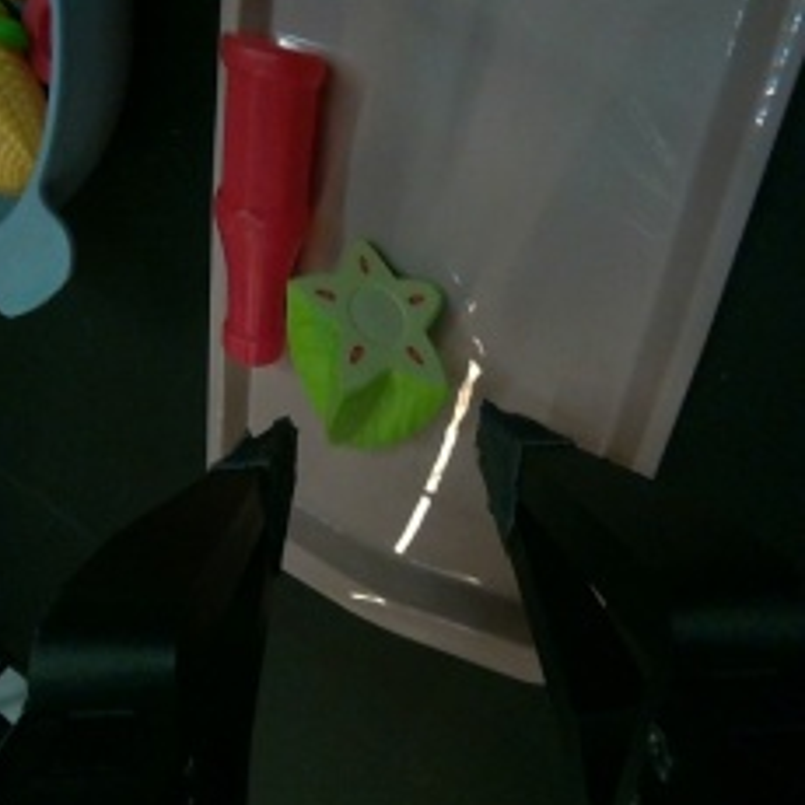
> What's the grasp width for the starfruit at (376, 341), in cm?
4.2 cm.
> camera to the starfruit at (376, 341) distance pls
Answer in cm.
15.8 cm.
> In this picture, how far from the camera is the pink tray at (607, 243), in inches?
6.0 in.
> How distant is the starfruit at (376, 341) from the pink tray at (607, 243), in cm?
6.8 cm.
